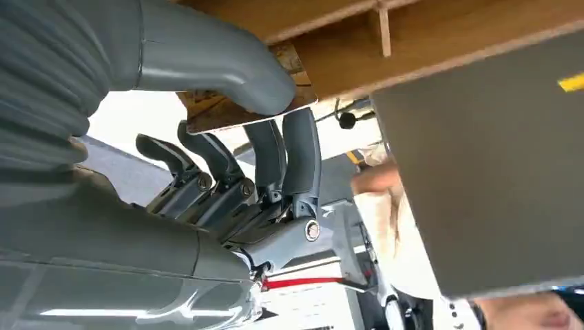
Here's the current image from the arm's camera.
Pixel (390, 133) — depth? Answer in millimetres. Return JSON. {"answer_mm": 279}
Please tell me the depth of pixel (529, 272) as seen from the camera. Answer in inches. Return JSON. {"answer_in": 7}
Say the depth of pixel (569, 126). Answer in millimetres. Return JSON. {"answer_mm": 221}
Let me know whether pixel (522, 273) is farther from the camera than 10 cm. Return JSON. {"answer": true}
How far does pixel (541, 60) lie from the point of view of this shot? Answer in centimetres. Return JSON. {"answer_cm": 26}
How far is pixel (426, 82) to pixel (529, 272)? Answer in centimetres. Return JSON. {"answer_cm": 19}
